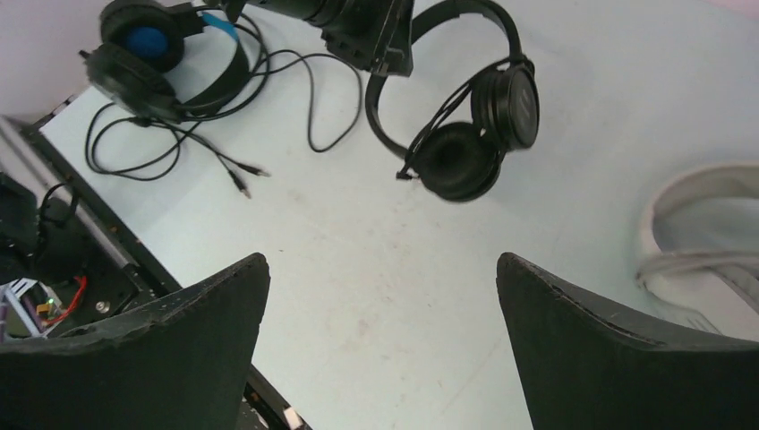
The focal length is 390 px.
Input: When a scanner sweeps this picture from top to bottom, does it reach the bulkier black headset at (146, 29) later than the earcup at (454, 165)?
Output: no
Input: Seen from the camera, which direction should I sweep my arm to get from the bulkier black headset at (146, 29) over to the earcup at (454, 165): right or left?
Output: right
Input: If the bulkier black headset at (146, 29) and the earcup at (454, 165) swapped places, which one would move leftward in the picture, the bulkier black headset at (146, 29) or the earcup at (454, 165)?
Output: the earcup
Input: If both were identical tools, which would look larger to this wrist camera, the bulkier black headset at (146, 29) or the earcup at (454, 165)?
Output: the earcup
